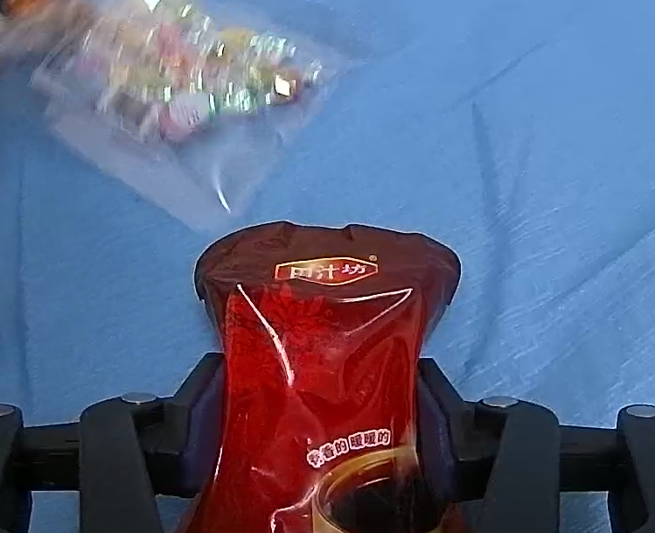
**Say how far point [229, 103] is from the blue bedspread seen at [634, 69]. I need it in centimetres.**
16.0 centimeters.

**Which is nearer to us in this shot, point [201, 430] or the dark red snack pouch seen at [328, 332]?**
Point [201, 430].

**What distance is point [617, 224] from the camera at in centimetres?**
17.8 centimeters.

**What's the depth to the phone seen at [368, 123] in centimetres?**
Not in the image.

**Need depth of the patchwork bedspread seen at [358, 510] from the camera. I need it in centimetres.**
No patchwork bedspread visible.

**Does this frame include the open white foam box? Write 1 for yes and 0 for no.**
0

